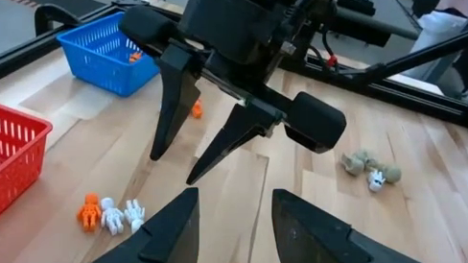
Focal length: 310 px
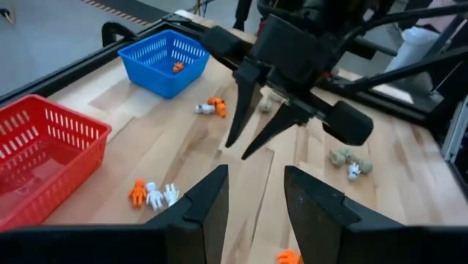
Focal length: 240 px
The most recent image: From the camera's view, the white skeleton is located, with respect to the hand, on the left.
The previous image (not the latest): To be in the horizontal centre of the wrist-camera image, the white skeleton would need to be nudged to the right.
